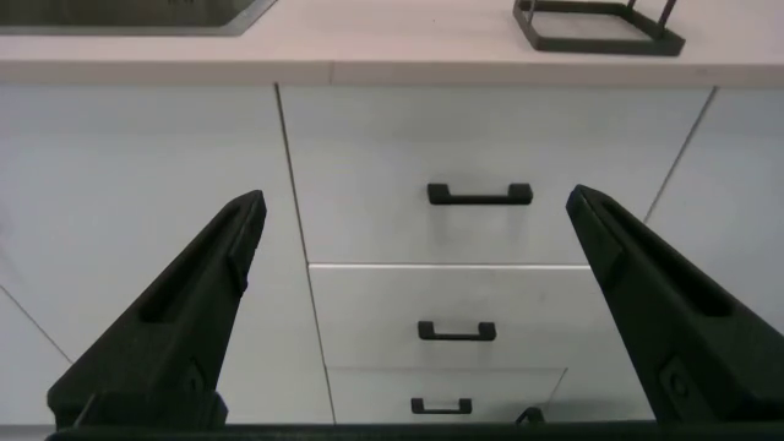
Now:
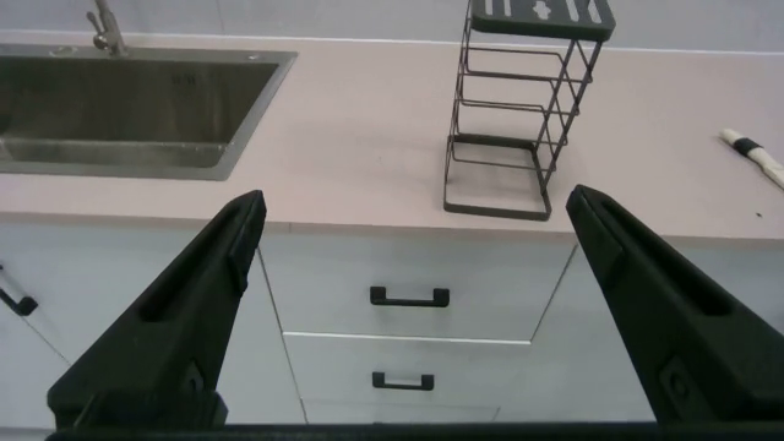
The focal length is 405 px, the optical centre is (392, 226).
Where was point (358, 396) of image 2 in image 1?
[397, 358]
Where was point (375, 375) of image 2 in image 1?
[421, 325]
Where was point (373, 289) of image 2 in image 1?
[431, 187]
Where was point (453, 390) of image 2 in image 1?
[516, 344]
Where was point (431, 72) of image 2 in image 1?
out of view
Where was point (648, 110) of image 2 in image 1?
out of view
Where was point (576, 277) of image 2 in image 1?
[697, 154]
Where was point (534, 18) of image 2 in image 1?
out of view
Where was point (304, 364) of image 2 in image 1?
[334, 312]
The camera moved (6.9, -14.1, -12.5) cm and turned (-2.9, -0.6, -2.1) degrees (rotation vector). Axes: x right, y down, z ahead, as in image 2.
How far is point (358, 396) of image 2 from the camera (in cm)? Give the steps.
In image 1: (397, 358)
Lens distortion: small
Corrected for the turn = (397, 358) rotated by (2.9, 0.6, 2.1) degrees = (397, 336)
Parallax in y = 336 - 396 = -60 px
Pixels from centre = 336 - 226 = 110 px
Depth = (focal length * move down - pixels from centre * move ahead) / parallax = (405 * (-14.1) - 110 * (-12.5)) / (-60) = (-5710.5 - (-1375)) / (-60) = -4335.5 / (-60) = 72.3 cm
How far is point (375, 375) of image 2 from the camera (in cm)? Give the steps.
In image 1: (421, 325)
Lens distortion: small
Corrected for the turn = (421, 325) rotated by (2.9, 0.6, 2.1) degrees = (422, 305)
Parallax in y = 305 - 375 = -70 px
Pixels from centre = 305 - 226 = 79 px
Depth = (focal length * move down - pixels from centre * move ahead) / parallax = (405 * (-14.1) - 79 * (-12.5)) / (-70) = (-5710.5 - (-987.5)) / (-70) = -4723 / (-70) = 67.5 cm
